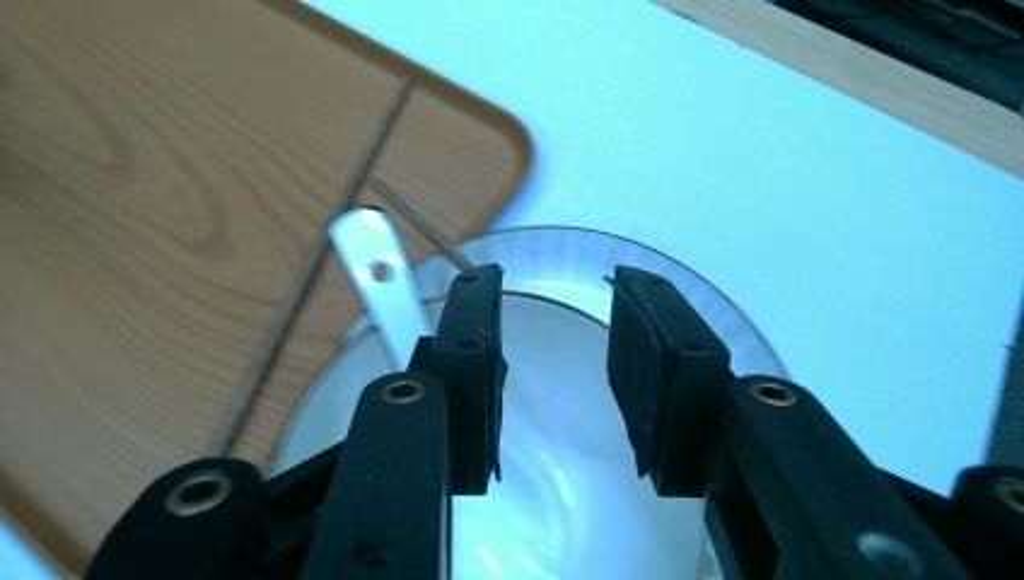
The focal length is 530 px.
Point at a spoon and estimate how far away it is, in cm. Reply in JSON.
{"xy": [380, 291], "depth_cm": 15.0}
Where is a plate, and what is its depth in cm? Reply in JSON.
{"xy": [725, 315], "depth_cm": 21.4}
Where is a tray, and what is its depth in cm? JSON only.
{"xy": [146, 182], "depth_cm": 26.1}
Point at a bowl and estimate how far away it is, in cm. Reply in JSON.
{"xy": [544, 482], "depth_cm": 18.7}
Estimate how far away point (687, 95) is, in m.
0.32
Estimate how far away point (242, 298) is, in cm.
23.5
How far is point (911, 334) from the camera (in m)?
0.25
